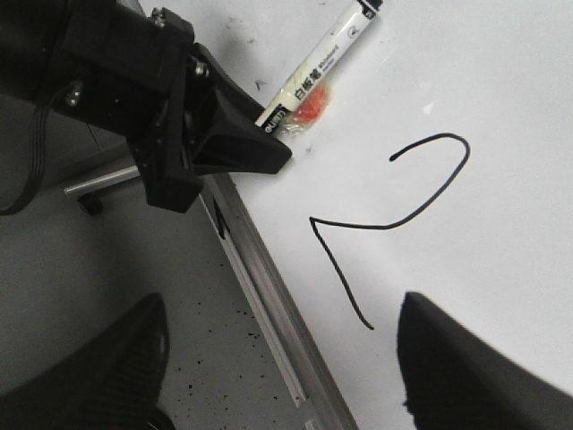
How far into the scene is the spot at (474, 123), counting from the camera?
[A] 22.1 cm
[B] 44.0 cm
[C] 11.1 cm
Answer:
[A]
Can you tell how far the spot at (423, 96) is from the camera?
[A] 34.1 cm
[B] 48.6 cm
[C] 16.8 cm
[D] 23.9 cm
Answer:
[D]
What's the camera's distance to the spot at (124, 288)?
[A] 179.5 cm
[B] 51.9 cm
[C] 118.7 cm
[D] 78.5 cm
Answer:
[C]
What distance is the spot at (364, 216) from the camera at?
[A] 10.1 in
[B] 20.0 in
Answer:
[A]
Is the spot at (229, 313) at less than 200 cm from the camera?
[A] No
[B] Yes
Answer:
[B]
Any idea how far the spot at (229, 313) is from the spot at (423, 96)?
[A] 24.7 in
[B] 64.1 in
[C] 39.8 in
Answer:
[C]
